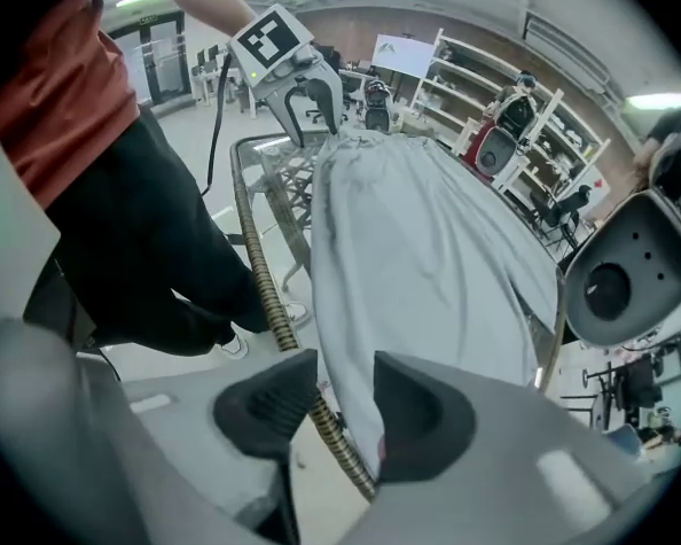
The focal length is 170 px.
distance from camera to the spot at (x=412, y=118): 1.89 metres
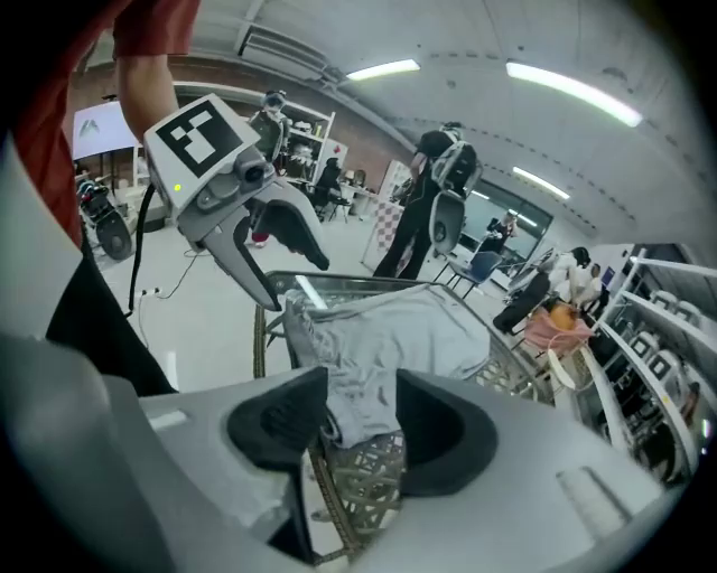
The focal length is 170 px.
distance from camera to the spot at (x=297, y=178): 2.84 metres
